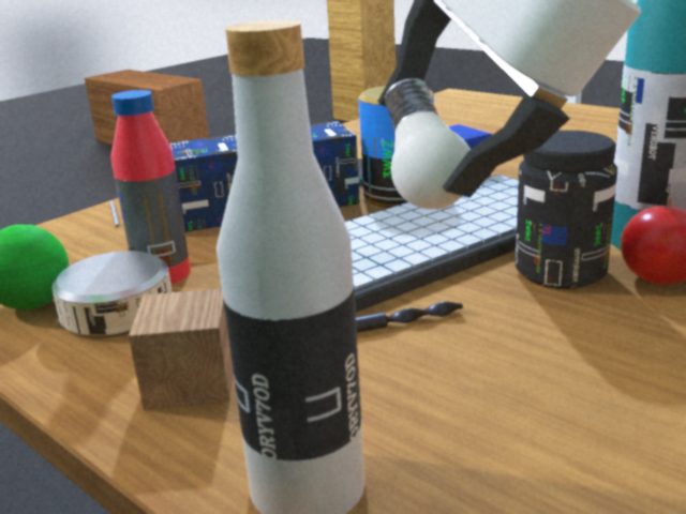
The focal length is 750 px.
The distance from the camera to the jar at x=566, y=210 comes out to 54 centimeters.
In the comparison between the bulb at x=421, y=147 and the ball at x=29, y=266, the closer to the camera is the bulb.
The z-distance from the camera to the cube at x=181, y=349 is 44 centimeters.
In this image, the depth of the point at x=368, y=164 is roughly 75 centimeters.
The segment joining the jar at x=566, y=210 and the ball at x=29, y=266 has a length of 40 centimeters.
